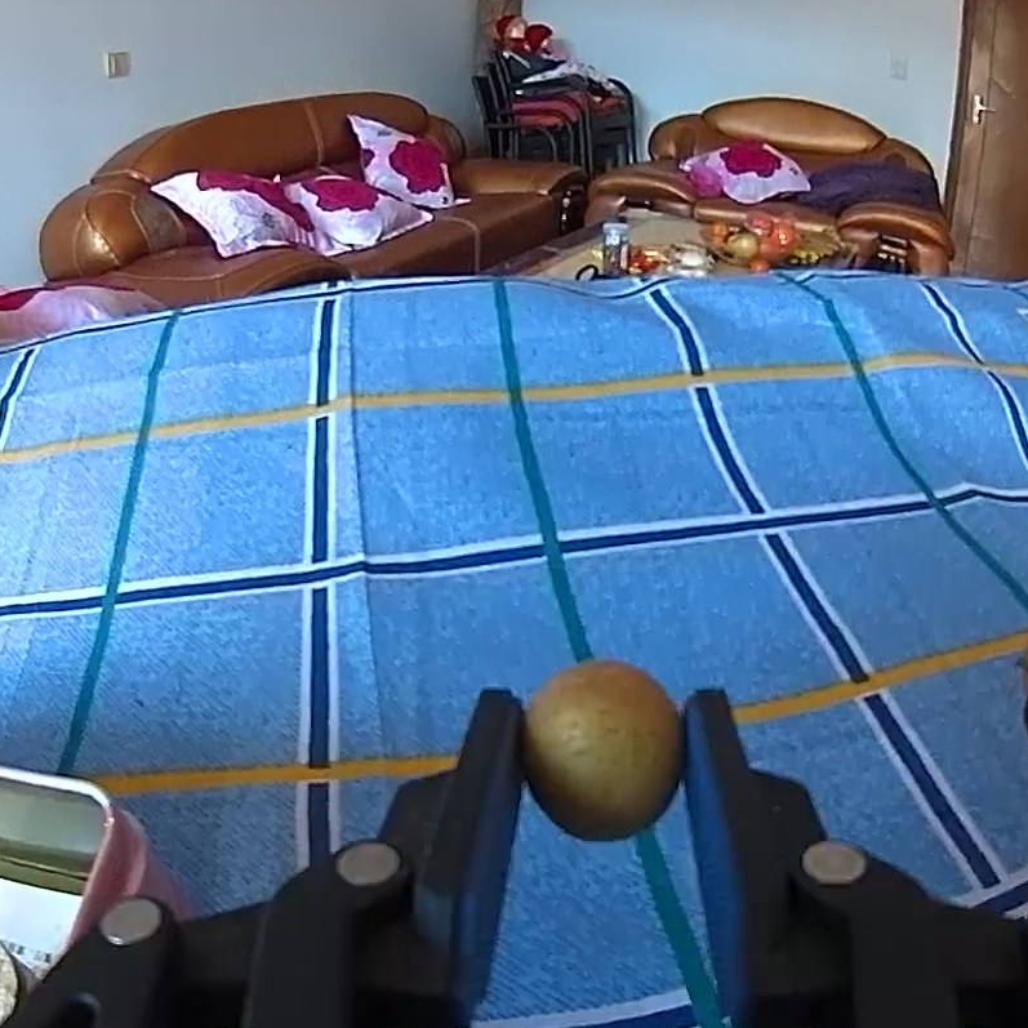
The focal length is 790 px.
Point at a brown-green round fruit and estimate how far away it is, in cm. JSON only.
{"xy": [602, 751], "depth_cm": 10.7}
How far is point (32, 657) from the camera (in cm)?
20.8
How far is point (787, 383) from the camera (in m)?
0.338
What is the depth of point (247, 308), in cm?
32.8
